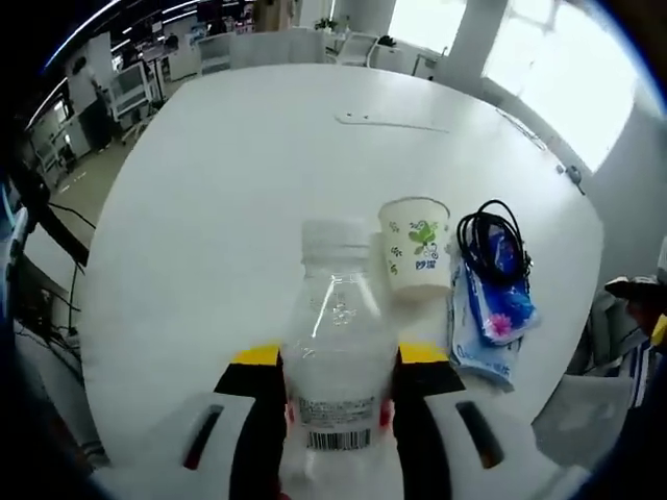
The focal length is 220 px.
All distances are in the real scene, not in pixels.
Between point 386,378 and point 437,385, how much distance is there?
25mm

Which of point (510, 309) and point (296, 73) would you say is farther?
point (296, 73)

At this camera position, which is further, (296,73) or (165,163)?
(296,73)

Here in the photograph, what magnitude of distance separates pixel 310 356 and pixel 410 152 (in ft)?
1.192

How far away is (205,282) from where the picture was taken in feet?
0.586

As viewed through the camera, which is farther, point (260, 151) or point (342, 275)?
point (260, 151)

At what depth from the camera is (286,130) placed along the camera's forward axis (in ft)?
1.071

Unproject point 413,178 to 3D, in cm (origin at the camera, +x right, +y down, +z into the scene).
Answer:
(10.8, -10.3, 30.3)

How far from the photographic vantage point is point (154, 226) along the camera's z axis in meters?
0.198

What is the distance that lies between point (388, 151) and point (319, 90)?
31.4 centimetres

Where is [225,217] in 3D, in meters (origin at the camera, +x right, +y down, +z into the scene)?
(-0.128, -0.034, 0.220)

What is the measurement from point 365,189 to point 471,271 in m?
0.164

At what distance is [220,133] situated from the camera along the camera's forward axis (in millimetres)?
308

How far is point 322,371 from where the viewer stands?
0.079 meters

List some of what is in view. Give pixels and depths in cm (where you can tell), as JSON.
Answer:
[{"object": "white table", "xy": [229, 208], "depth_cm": 22.7}, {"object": "clear plastic bottle", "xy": [336, 365]}, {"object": "paper cup", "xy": [416, 248], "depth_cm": 16.9}, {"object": "blue tissue pack", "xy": [490, 313], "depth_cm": 18.8}, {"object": "coiled black cable", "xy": [492, 242]}]

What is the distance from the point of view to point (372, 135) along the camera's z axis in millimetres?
354

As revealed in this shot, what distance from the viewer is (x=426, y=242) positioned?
6.65 inches

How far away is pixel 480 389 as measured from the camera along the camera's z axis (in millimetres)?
157
